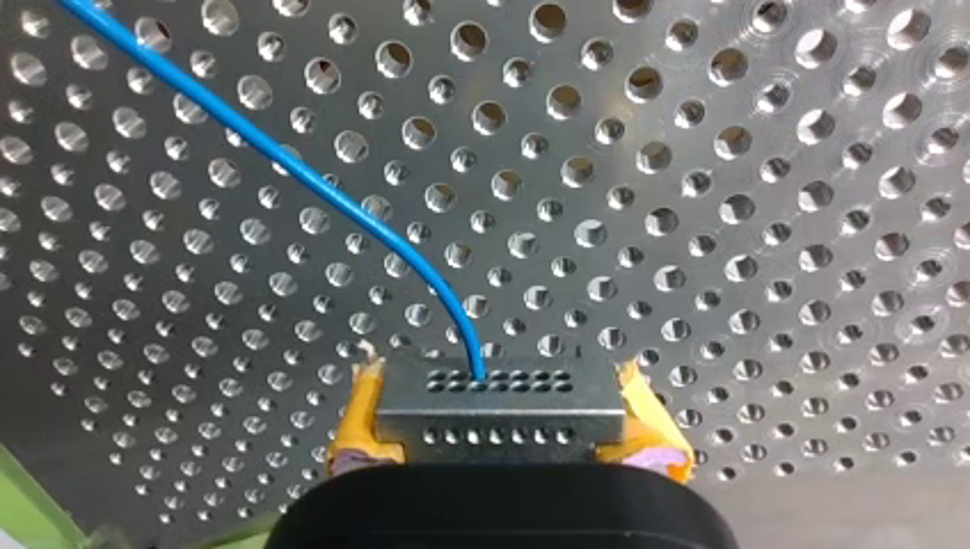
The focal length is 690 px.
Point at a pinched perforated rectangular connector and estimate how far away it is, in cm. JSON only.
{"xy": [529, 417], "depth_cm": 12.1}
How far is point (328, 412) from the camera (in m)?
0.259
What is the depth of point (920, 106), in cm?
17.1
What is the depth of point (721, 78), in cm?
17.2
